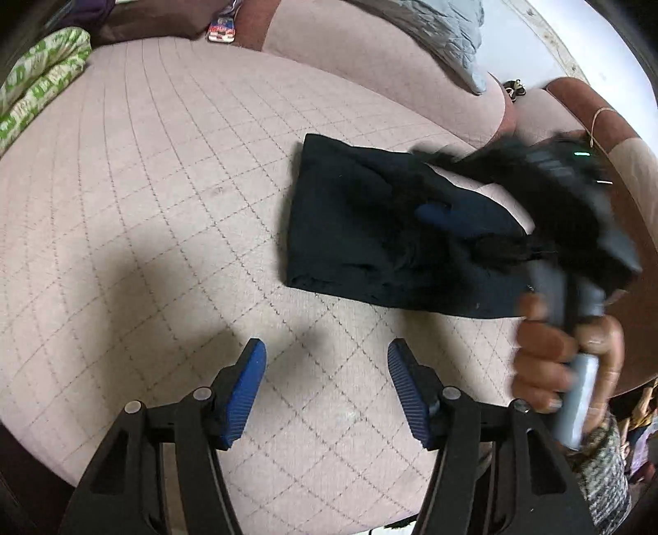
Q: Tell me the distance from the viewpoint to the point at <282, 473>. Answer in a sentence.
A: I'd say 126 millimetres.
Q: Who's farther from the camera here, the point at <300, 215> or the point at <161, 256>? Answer in a sentence.
A: I think the point at <300, 215>.
Q: Let me know the depth of the point at <386, 294>. Tell me briefly.
A: Roughly 207 millimetres.
Q: Roughly how far is the point at <282, 473> from the point at <311, 118> in the actual scene? Tell me briefly.
A: 369 millimetres or so.
Q: Quick one: depth of the point at <311, 118>? Tell me briefly.
A: Estimated at 284 millimetres.
Q: Could you estimate how far the point at <360, 176> is from the camera? Answer in a sentence.
A: The depth is 236 millimetres.
Q: Tell me how far into the scene the point at <197, 110> sits, measured from the camera. Tell me briefly.
A: 218 millimetres, roughly.
Q: Give an estimate of the distance between the point at <161, 256> and the point at <360, 176>. Answer in a sentence.
A: The distance is about 192 millimetres.
